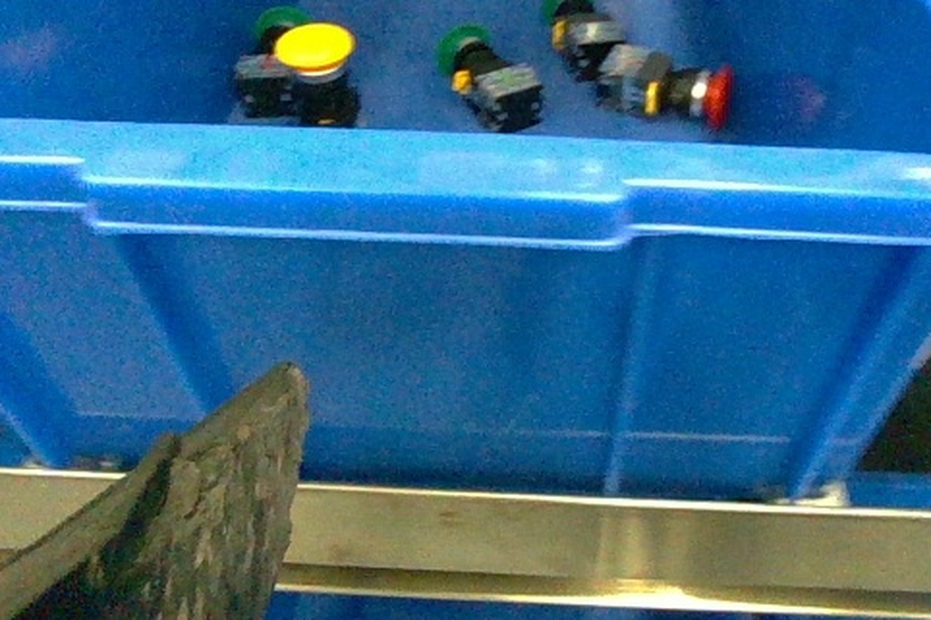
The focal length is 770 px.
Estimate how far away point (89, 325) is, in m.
0.223
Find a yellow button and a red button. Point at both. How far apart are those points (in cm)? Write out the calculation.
Yellow button: at (315, 45), depth ≈ 41.9 cm
Red button: at (713, 97), depth ≈ 44.5 cm
Offset in the image plane ≈ 22.3 cm
Depth offset = 44.5 - 41.9 = 2.6 cm
Total distance = √(offset in the image plane² + depth offset²) = √(22.3² + 2.6²) = 22.5 cm
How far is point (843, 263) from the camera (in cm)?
19.2
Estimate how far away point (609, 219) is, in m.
0.160
